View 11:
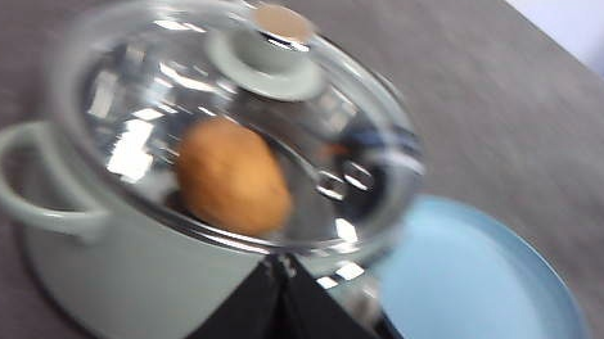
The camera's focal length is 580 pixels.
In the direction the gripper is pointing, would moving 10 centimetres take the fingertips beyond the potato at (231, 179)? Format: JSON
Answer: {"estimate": false}
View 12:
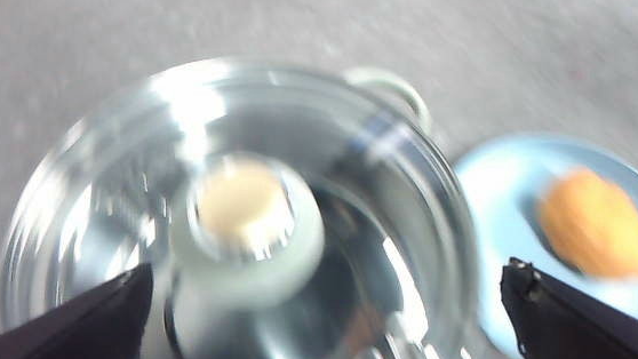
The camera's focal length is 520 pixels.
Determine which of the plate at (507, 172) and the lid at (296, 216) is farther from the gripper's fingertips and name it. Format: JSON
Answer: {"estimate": "plate"}
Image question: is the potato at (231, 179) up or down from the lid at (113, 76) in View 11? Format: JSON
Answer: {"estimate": "down"}
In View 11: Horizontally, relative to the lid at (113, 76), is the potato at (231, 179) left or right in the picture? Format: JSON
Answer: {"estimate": "right"}
